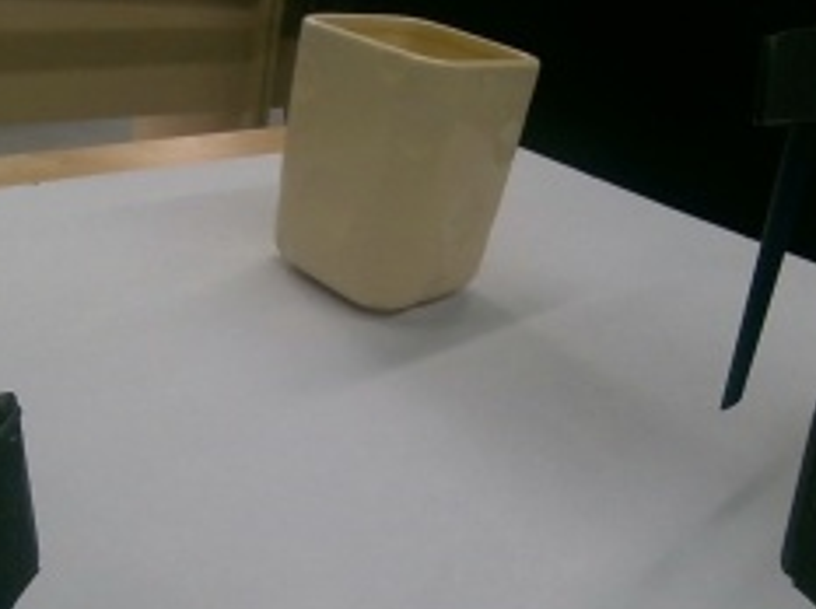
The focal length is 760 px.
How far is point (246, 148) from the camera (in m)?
0.56
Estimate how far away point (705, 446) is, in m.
0.30
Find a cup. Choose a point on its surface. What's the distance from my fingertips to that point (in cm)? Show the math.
Where the fingertips would meet: pixel (398, 456), depth ≈ 11.2 cm
Cup: pixel (408, 99), depth ≈ 28.9 cm
Ahead = object depth - fingertip depth = 28.9 - 11.2 = 17.7 cm
Right of the fingertips ≈ 2.1 cm
Down from the fingertips ≈ -12.6 cm
Distance = sqrt(ahead^2 + right^2 + down^2) = sqrt(17.7^2 + 2.1^2 + (-12.6)^2) = 21.8 cm
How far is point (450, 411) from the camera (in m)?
0.29
